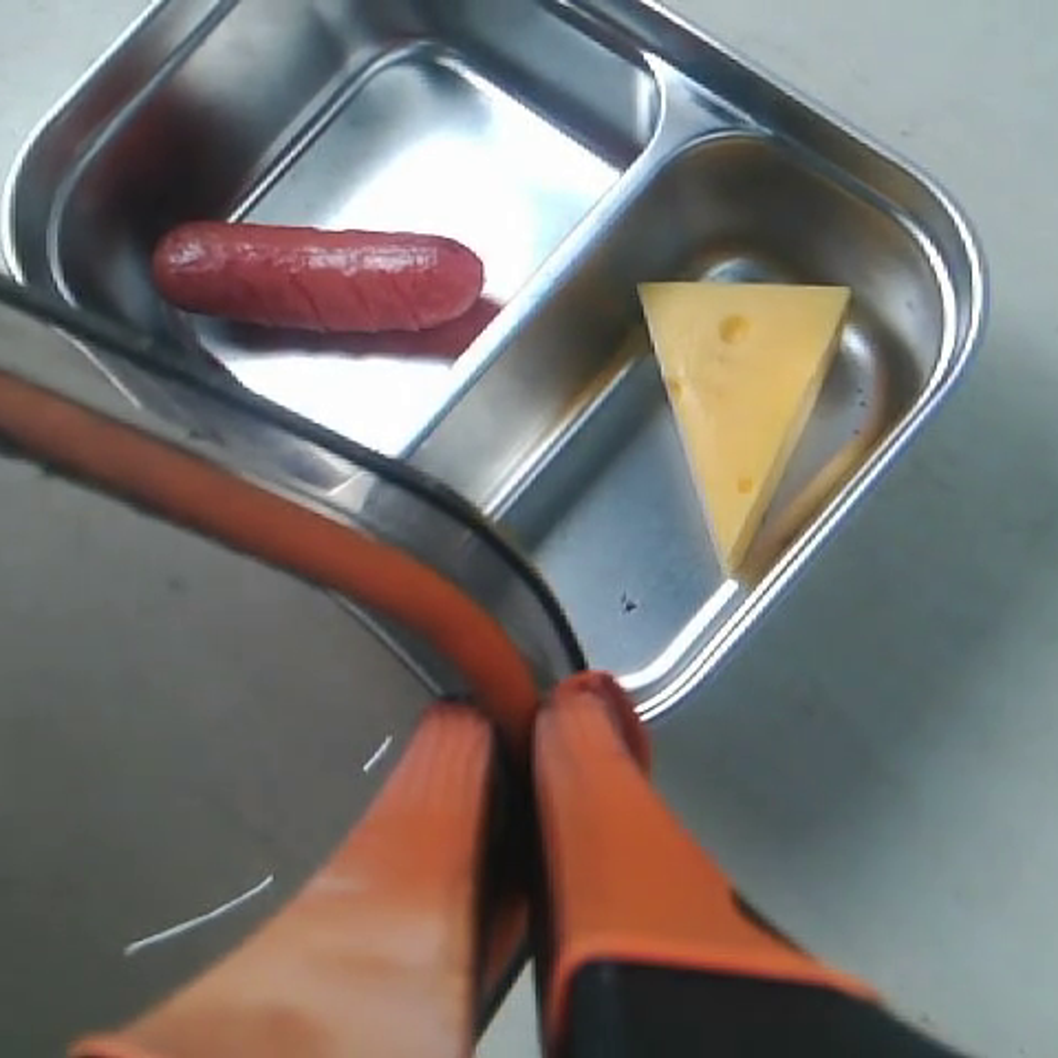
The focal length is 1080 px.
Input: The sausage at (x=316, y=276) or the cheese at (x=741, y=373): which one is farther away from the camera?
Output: My answer is the sausage.
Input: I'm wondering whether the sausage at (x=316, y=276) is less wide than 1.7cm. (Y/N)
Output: N
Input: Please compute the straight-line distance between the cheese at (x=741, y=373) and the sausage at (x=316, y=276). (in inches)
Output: They're about 4.7in apart.
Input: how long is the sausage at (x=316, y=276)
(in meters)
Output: My estimate is 0.094m.
